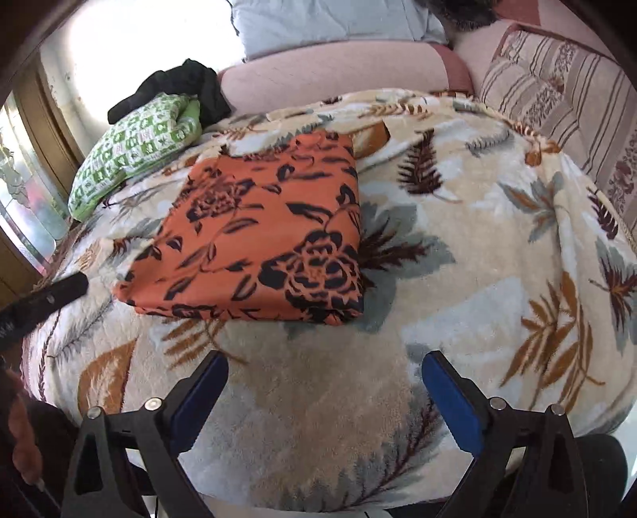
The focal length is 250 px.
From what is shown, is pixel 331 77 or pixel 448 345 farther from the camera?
pixel 331 77

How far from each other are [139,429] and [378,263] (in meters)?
0.201

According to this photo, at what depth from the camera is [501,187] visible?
0.240 m

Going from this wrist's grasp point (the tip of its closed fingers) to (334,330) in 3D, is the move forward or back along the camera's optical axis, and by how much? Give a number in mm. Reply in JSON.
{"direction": "forward", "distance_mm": 49}

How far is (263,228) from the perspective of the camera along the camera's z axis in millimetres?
197

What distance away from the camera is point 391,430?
13.3cm

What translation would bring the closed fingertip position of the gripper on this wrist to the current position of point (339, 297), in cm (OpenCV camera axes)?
(0.9, -2.6, 2.5)

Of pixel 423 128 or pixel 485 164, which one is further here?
pixel 423 128

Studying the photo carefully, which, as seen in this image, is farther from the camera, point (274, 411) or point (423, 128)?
point (423, 128)

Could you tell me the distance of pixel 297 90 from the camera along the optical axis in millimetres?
494

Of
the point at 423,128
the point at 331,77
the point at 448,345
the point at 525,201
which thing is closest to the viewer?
the point at 448,345

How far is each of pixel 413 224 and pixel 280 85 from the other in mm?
560

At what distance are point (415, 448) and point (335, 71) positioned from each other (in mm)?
734

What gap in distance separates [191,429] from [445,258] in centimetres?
21.8

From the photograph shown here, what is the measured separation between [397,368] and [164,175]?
0.574m

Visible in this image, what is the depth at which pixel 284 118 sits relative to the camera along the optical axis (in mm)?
509

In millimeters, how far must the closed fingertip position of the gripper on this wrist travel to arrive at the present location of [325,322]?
50

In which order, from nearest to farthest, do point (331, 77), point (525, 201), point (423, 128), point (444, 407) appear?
point (444, 407) → point (525, 201) → point (423, 128) → point (331, 77)

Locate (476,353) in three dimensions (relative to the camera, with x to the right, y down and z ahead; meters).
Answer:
(0.110, 0.052, 0.145)

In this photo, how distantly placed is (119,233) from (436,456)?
577 mm

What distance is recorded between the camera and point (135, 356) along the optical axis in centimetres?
18.9

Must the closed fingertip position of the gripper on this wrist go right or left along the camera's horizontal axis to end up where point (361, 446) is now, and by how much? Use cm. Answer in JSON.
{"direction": "right", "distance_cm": 2.4}

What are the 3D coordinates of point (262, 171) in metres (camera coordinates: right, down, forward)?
(-0.069, -0.127, 0.257)

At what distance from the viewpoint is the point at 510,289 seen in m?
0.164

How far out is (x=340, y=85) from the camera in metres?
0.482

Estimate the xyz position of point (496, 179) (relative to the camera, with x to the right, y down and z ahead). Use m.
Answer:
(0.237, -0.139, 0.252)

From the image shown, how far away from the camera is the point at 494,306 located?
16.1cm
